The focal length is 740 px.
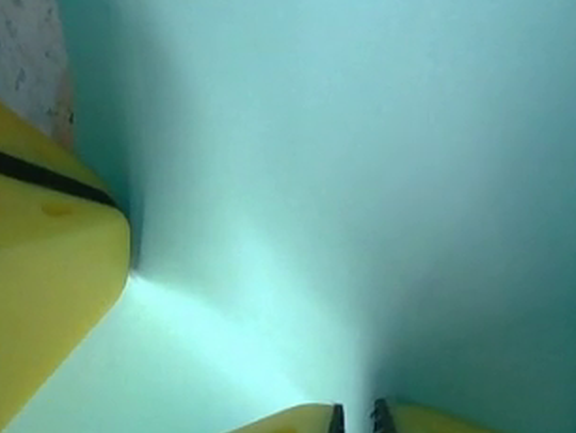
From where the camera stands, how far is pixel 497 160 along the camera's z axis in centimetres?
7.6

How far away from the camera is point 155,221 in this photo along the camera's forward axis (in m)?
0.119

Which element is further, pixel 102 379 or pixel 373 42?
pixel 102 379

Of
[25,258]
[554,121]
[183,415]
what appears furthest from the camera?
[183,415]

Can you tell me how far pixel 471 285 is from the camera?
82 mm

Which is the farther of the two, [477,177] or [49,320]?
[49,320]

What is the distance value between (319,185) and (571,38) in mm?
37

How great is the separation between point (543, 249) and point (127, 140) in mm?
70

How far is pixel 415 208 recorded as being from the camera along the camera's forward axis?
8.5cm

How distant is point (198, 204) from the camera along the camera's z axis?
0.111m

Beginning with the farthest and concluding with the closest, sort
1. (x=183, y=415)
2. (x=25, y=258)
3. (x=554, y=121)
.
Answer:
(x=183, y=415) → (x=25, y=258) → (x=554, y=121)

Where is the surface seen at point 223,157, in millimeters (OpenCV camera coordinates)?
(-9, -8, 105)

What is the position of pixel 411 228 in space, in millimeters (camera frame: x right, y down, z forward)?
(14, 1, 86)

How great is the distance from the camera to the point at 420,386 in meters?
0.090

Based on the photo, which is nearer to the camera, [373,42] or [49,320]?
[373,42]

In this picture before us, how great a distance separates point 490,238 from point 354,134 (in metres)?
0.021

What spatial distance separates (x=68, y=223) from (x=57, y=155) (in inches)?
0.90

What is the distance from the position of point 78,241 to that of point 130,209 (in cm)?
1.8

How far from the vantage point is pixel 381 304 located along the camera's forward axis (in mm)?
91

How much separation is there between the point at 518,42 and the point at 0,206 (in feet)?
0.227

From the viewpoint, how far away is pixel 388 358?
92 millimetres

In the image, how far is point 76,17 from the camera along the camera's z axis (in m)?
0.122

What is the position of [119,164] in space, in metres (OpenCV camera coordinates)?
(-0.027, -0.009, 0.122)
